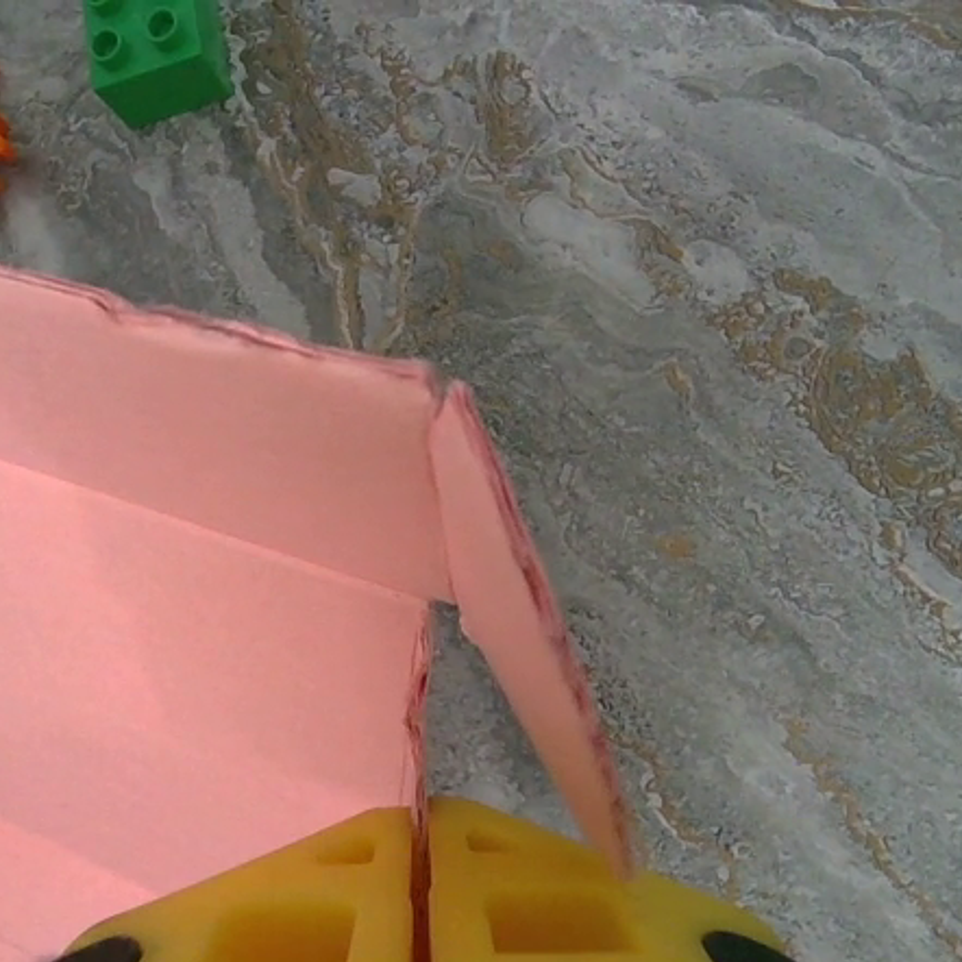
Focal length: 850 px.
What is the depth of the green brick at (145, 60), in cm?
22.3
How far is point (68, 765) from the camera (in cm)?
14.1
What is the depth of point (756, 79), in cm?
20.1
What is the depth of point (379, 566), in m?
0.091
